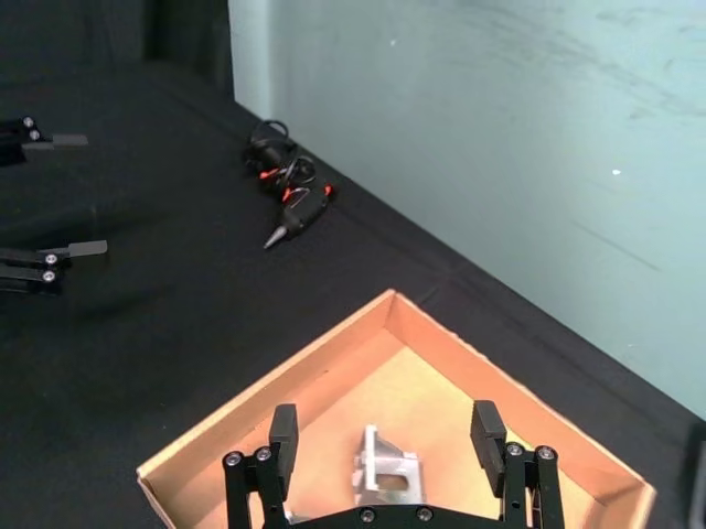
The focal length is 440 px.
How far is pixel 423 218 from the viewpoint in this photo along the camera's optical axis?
0.82m

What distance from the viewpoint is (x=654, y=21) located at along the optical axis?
0.47 m

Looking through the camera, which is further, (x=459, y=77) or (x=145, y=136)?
(x=459, y=77)

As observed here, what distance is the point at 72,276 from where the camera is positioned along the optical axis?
13.21 inches

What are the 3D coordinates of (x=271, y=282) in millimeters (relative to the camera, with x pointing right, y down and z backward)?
(-68, 15, -368)

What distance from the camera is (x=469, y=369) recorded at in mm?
305

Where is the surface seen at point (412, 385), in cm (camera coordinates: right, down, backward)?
(4.4, 8.7, -31.5)

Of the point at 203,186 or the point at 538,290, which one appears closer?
the point at 203,186

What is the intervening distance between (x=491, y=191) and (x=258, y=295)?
0.47m

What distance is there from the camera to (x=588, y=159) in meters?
0.57

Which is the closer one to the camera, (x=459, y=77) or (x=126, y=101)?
(x=126, y=101)

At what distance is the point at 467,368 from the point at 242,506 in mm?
216

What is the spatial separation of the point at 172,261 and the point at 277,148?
162 mm

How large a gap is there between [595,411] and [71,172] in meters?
0.52

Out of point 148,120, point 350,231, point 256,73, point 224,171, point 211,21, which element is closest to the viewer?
point 350,231

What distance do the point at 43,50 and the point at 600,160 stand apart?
0.79 m

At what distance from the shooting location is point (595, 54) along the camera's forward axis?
519 mm

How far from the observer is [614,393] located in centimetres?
34.1

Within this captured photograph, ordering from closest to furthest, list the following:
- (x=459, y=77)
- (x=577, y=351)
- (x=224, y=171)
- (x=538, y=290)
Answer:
1. (x=577, y=351)
2. (x=224, y=171)
3. (x=459, y=77)
4. (x=538, y=290)

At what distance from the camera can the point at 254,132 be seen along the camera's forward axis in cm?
45.2

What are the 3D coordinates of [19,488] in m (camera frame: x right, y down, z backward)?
(-0.176, 0.118, -0.228)

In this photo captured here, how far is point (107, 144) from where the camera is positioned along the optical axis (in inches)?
18.71

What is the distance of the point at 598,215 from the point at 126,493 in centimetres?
61.1
